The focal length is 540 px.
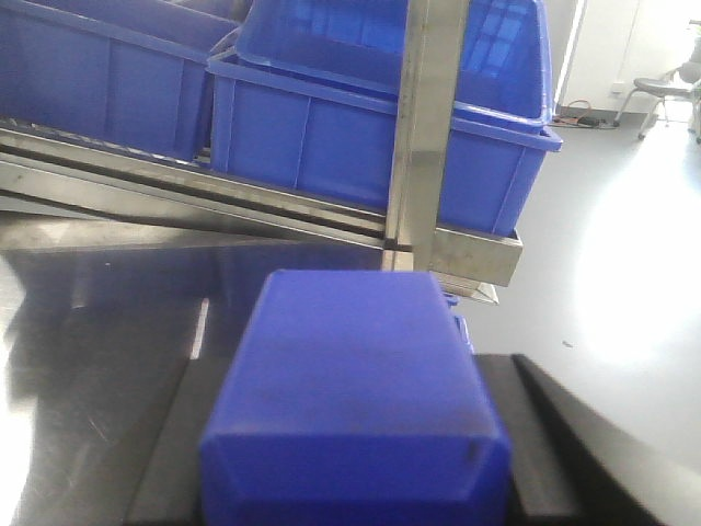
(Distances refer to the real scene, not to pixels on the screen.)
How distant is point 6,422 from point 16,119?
21.76 inches

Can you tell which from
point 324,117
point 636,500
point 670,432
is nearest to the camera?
point 636,500

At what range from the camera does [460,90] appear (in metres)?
0.985

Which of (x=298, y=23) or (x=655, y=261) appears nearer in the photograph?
(x=298, y=23)

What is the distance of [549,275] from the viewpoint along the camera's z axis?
2300mm

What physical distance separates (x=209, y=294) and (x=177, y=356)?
0.110m

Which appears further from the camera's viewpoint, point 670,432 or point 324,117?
point 670,432

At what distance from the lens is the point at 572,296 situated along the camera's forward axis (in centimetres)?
215.3

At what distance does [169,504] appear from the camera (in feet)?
0.232

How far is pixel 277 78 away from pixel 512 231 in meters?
0.381

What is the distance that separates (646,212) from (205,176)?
293.8 centimetres

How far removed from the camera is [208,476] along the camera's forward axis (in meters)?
0.071

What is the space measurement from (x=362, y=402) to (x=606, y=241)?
285.2 centimetres

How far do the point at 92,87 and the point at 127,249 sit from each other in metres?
0.271

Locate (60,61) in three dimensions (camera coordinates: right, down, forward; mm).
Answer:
(-401, -254, 754)

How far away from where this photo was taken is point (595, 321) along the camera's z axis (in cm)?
200.1

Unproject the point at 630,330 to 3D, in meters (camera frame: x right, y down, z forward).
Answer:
(1.007, 0.308, 1.966)

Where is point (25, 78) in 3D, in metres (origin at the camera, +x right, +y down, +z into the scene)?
(-0.456, -0.234, 0.764)

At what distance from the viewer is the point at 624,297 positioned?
7.128ft

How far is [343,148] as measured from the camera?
0.738 m

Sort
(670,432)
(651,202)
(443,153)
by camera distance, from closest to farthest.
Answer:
1. (443,153)
2. (670,432)
3. (651,202)

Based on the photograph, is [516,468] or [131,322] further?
[131,322]

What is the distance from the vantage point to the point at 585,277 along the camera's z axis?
90.60 inches
